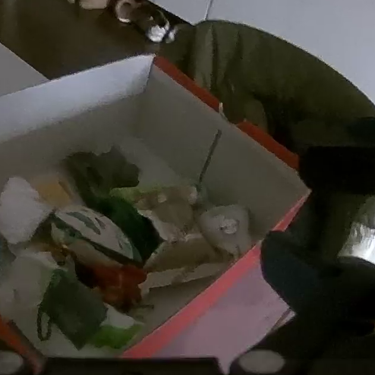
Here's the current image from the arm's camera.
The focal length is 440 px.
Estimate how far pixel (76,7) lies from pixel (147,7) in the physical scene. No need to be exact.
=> Approx. 42 cm
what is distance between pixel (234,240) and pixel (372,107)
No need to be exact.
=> Approx. 41 cm
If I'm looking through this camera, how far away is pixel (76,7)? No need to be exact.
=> Approx. 233 cm
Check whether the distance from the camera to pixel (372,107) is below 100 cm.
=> Yes
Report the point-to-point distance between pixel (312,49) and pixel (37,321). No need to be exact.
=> Approx. 176 cm
